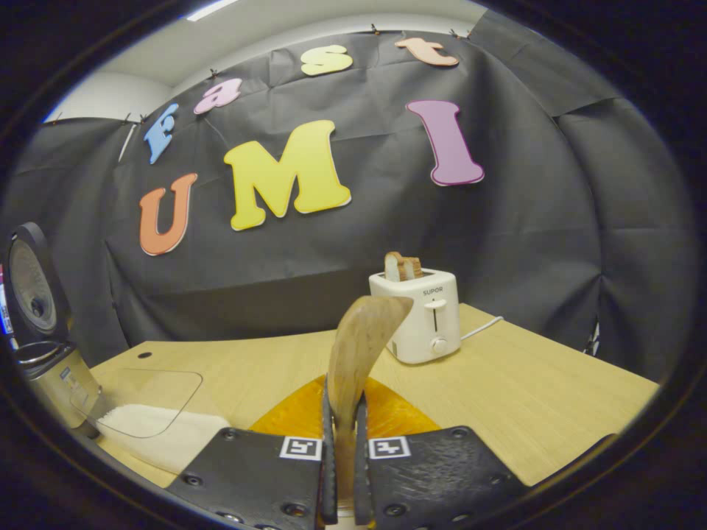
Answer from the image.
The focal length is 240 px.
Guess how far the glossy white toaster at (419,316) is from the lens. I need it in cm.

37.4 centimeters

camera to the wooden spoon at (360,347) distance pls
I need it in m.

0.097 meters

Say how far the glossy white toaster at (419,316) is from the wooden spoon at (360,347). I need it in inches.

11.9 inches

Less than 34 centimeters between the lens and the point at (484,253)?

nope

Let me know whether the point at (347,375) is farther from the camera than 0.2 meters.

nope

